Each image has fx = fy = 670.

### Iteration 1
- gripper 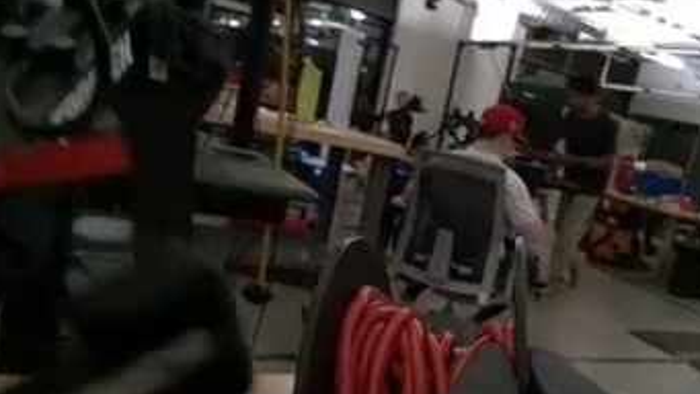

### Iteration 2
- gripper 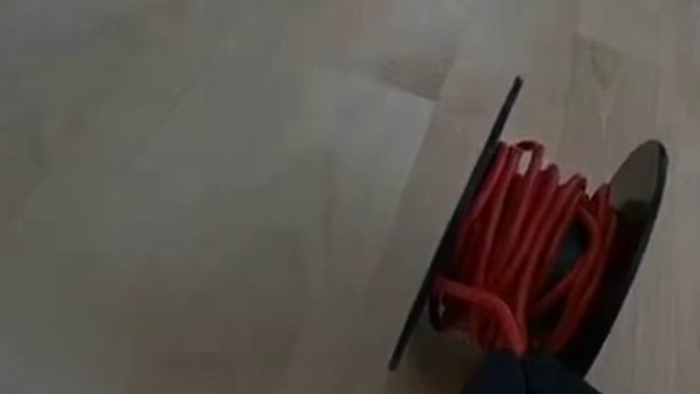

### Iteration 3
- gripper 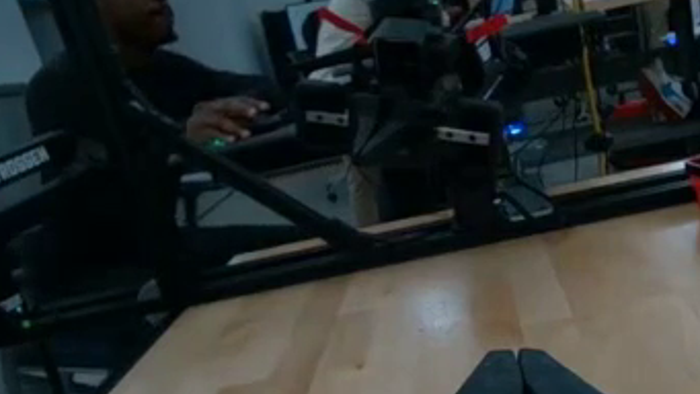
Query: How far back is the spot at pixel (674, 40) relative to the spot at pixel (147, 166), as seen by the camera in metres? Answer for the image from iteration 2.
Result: approximately 0.08 metres
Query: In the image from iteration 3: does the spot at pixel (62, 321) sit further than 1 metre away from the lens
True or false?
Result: false
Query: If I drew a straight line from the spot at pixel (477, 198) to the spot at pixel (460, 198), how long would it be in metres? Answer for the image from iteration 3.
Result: approximately 0.02 metres
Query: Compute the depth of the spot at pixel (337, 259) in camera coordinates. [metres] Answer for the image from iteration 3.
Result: approximately 0.77 metres
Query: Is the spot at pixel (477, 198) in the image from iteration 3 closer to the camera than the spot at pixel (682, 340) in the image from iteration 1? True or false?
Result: true
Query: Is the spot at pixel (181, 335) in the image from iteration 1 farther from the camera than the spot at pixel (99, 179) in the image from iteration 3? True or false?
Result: false
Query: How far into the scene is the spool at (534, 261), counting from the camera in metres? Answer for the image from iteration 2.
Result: approximately 0.14 metres
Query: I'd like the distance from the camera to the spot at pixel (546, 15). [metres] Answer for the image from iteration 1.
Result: approximately 5.67 metres
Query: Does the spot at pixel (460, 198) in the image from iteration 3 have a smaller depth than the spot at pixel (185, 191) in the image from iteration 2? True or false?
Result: false
